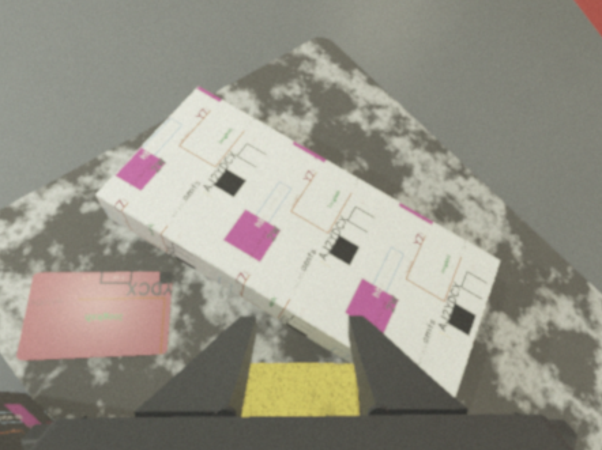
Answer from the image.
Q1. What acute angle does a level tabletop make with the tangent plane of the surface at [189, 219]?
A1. 0 deg

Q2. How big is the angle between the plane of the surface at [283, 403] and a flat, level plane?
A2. 0 deg

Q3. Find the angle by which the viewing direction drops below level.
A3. 65 deg

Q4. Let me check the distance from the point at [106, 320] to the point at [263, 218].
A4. 119 millimetres

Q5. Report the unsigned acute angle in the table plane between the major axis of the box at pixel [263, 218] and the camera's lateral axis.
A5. 29 deg

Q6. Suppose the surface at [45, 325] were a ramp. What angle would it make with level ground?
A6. 0 deg

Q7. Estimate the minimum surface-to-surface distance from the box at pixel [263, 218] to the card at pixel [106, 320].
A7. 10 millimetres

